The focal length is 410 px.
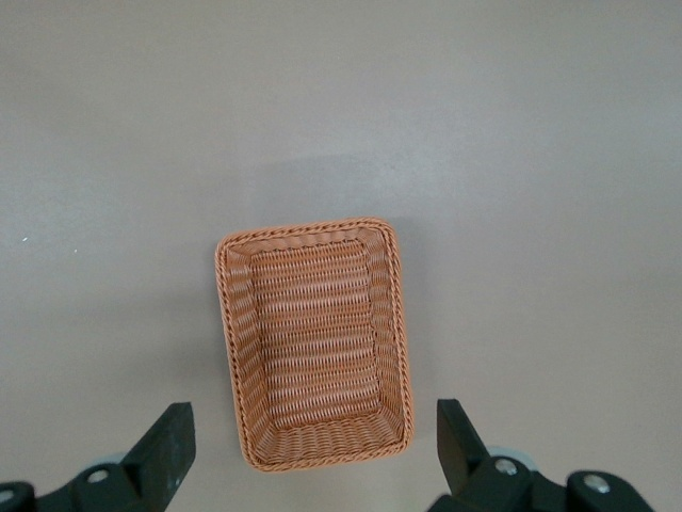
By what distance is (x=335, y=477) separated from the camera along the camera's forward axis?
0.64m

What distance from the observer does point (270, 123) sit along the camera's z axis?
23.06 inches

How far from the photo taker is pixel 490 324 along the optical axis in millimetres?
630

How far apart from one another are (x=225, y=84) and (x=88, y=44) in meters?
0.19

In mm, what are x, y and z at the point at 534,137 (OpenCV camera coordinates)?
(281, -178, 605)

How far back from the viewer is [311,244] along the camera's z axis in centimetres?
59.9

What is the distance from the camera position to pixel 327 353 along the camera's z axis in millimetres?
621

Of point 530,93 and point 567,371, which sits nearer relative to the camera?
point 530,93

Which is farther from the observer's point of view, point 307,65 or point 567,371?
point 567,371

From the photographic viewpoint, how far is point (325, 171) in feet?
1.96

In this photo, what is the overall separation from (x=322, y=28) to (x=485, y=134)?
0.28 metres

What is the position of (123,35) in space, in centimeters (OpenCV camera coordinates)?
(-30.5, -30.7, 56.4)

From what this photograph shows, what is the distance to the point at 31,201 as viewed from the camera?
22.84 inches

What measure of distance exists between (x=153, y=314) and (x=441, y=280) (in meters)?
0.43

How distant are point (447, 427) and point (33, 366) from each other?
27.02 inches

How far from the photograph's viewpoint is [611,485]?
93 mm

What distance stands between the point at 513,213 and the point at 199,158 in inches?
18.33

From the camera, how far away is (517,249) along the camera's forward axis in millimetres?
621

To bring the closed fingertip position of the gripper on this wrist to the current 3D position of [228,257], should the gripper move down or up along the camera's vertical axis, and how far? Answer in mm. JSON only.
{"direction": "up", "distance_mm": 60}

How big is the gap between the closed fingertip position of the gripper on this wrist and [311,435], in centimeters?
50.0

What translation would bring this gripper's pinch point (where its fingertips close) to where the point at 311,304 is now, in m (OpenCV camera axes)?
(-0.037, 0.010, 0.448)

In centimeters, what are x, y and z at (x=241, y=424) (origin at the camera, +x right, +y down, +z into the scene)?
(-14.1, 22.9, 56.6)

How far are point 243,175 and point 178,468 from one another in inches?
19.74

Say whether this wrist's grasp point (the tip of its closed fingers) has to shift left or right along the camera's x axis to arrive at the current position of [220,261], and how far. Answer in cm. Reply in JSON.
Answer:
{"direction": "left", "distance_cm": 15.4}
